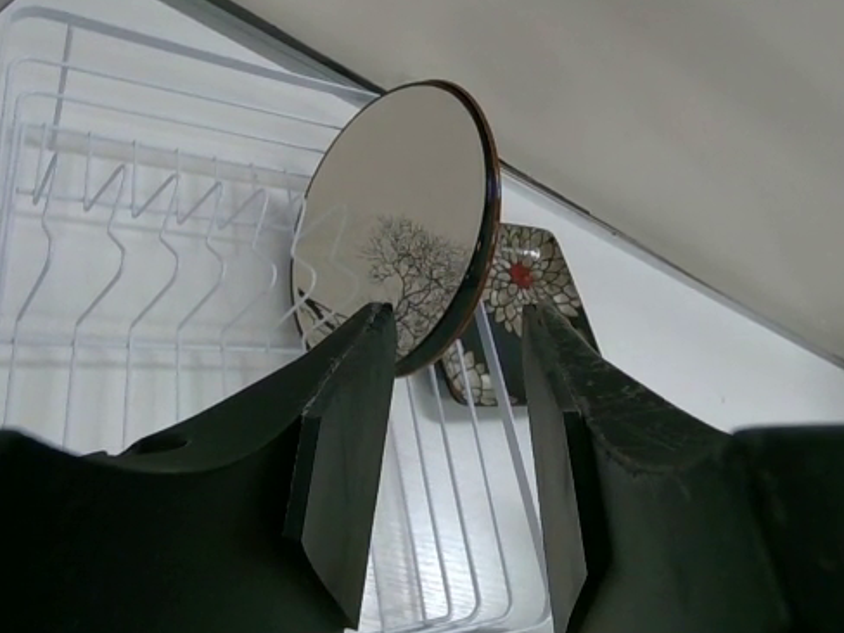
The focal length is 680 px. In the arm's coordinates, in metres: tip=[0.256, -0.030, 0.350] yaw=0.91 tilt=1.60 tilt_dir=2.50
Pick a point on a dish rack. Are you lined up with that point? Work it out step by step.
Dish rack: pixel (121, 298)
Spot straight below the gripper: (143, 618)
Gap right in the picture ≈ -0.073 m
Gap up in the picture ≈ 0.187 m
Picture right, in the arm's axes = (cos(yaw), sin(yaw)) = (cos(0.91), sin(0.91)) = (0.614, 0.790)
Picture up, in the arm's axes = (-sin(yaw), cos(yaw)) = (-0.790, 0.614)
Move = gap right * picture right + gap up * picture up = -0.073 * (0.614, 0.790) + 0.187 * (-0.790, 0.614) = (-0.193, 0.057) m
Target = tip + move = (0.256, -0.030) + (-0.193, 0.057) = (0.063, 0.027) m
Length of the move = sqrt((-0.193)^2 + 0.057^2) = 0.201 m
Lined up (within 0.02 m)? 0.201 >= 0.02, so no
